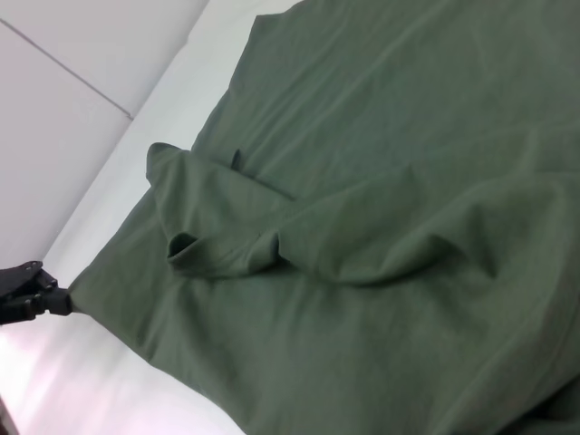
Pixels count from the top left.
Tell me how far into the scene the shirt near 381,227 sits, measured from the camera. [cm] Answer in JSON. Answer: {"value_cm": 31.3}
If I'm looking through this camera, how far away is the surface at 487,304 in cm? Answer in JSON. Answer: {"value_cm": 24.8}
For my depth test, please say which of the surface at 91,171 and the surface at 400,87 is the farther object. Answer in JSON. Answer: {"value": "surface at 91,171"}
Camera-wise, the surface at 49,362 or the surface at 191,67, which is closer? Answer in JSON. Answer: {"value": "surface at 49,362"}
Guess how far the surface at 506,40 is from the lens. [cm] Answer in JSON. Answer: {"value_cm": 33.5}
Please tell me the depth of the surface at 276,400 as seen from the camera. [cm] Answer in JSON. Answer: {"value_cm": 30.7}
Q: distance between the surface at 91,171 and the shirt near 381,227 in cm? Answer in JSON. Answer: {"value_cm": 75.1}
